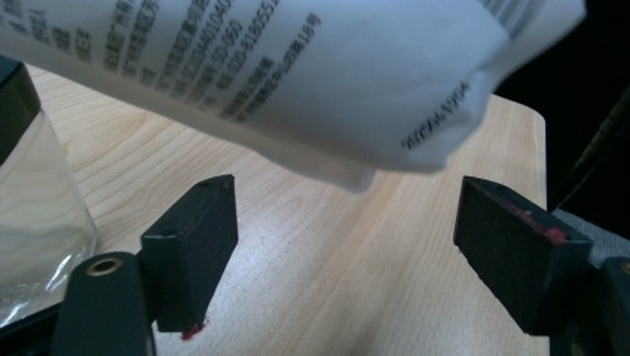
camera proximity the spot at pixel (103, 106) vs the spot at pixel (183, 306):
the spot at pixel (183, 306)
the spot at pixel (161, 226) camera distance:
70mm
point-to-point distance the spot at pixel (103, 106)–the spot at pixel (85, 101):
14mm
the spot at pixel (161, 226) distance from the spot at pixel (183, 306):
18mm
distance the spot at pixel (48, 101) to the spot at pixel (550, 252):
307mm
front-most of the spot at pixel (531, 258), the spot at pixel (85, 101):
the spot at pixel (531, 258)
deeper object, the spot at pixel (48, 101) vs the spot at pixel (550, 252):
the spot at pixel (48, 101)
